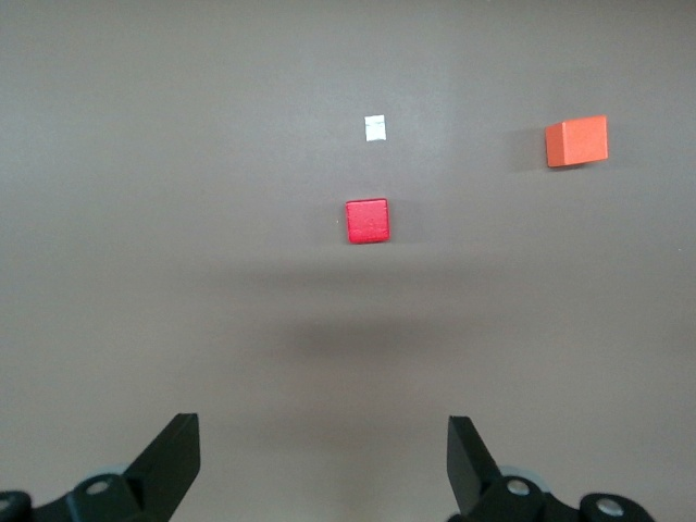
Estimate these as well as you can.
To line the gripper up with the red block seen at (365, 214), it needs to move 2.7 centimeters right.
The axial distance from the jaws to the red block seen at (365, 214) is 34.9 centimeters.
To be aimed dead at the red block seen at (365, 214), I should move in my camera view up.
